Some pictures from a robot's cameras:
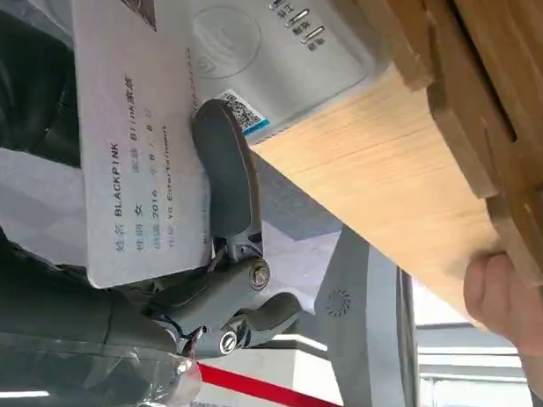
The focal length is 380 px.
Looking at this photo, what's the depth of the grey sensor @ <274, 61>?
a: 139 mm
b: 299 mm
a
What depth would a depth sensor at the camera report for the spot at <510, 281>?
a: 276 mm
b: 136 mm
a
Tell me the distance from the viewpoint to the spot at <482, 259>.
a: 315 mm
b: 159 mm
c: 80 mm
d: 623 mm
a
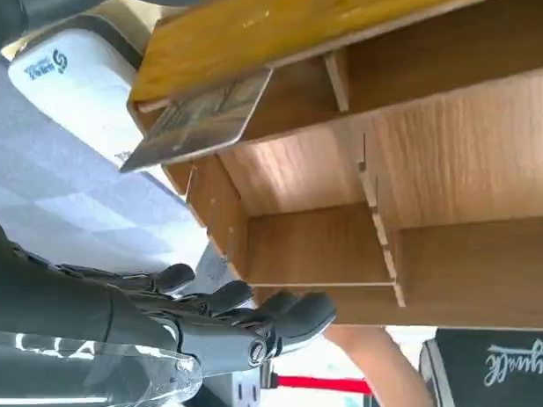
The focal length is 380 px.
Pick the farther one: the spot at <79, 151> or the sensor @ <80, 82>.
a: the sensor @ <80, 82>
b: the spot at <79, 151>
b
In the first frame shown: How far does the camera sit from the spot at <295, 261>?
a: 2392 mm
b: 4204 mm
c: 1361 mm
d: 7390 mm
a
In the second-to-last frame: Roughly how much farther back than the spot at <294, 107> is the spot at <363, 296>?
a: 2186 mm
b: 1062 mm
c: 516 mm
b
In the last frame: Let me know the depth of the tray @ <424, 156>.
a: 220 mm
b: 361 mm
a
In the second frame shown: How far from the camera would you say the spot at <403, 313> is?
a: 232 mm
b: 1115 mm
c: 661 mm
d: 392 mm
a
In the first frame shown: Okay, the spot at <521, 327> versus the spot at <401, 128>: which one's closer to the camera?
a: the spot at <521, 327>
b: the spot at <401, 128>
b
